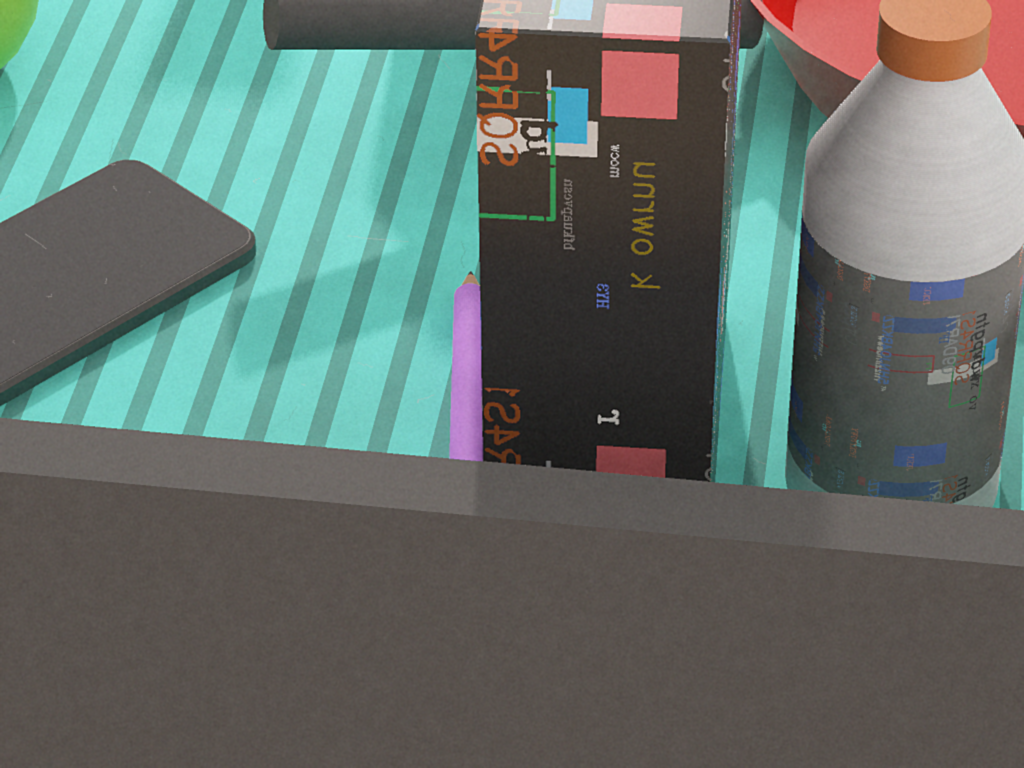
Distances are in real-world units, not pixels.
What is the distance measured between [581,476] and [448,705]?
0.246ft

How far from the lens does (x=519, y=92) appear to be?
0.74 m

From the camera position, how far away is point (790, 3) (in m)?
1.12

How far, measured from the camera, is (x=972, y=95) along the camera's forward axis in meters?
0.83

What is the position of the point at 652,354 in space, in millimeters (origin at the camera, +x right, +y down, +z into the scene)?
(36, -7, 783)

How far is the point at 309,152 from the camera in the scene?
1064mm

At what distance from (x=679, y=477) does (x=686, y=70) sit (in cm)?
12.8

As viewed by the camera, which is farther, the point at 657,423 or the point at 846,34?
the point at 846,34

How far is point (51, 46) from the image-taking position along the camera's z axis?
3.664 feet

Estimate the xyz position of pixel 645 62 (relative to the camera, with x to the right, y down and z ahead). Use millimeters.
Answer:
(32, -76, 727)

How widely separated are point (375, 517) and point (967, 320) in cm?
20.0

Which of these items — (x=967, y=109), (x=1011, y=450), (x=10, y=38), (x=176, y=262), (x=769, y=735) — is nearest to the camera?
(x=769, y=735)

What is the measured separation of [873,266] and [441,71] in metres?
0.30

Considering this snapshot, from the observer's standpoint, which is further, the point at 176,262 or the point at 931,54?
the point at 176,262

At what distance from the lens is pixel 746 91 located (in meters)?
1.09

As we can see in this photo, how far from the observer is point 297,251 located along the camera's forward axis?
3.347 feet

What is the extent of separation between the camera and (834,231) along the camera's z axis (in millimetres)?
847

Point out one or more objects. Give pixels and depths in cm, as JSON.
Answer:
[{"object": "pen", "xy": [466, 374], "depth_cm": 95.3}, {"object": "bottle", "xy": [910, 271], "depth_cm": 84.1}]
